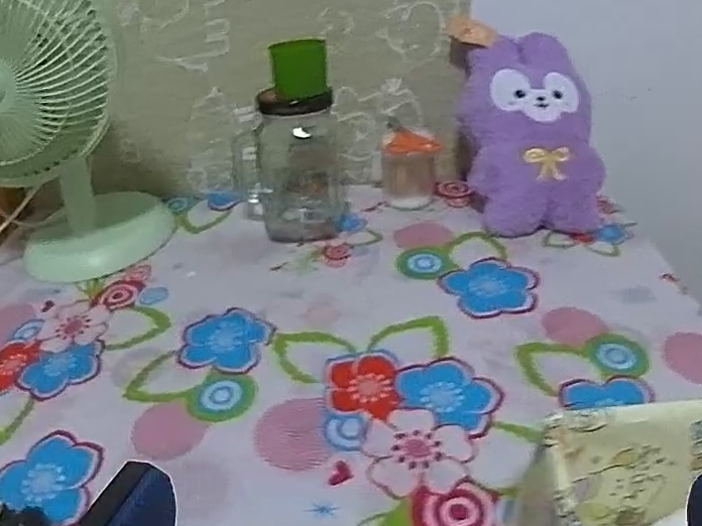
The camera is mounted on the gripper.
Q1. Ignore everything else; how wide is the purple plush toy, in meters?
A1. 0.127 meters

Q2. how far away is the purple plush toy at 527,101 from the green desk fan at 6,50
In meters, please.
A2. 0.473 meters

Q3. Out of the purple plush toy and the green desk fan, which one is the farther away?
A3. The purple plush toy

